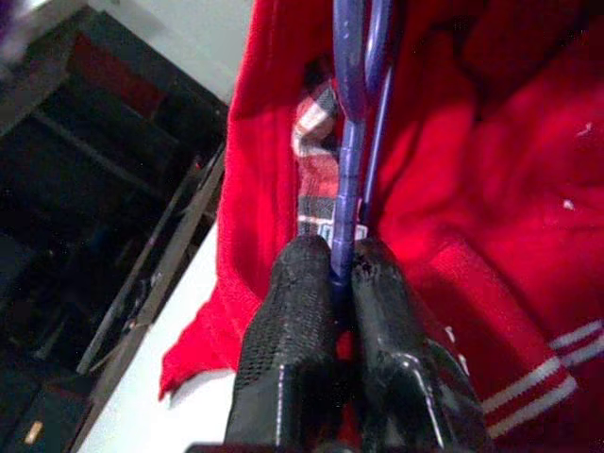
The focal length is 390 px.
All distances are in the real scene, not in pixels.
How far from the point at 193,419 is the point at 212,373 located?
1.72 inches

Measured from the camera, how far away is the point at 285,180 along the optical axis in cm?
14.8

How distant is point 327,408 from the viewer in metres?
0.062

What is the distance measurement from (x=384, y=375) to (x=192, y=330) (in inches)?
15.61

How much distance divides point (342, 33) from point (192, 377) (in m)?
0.418

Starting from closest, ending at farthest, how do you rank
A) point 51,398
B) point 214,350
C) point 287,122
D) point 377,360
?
point 377,360
point 287,122
point 214,350
point 51,398

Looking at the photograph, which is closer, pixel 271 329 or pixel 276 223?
pixel 271 329

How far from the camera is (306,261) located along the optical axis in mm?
76

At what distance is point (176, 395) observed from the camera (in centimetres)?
42.0

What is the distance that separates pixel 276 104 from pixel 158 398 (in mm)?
445

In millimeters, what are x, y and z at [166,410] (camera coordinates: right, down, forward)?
(-156, 204, 424)

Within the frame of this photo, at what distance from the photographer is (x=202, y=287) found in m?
0.562

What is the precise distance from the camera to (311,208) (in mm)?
147

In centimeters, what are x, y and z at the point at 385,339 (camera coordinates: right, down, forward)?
(1.3, 1.8, 6.1)

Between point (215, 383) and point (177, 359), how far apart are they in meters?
0.067

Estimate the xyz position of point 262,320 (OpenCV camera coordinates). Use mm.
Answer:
(-7, 16, 65)

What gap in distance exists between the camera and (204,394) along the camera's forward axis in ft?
1.213

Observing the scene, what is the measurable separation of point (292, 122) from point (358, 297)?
9.2 cm

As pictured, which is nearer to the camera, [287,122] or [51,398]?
[287,122]

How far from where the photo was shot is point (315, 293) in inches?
2.71

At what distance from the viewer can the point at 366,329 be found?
0.212 ft

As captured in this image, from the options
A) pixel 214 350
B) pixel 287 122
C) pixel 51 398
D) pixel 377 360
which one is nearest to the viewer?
pixel 377 360

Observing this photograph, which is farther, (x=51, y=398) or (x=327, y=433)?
(x=51, y=398)
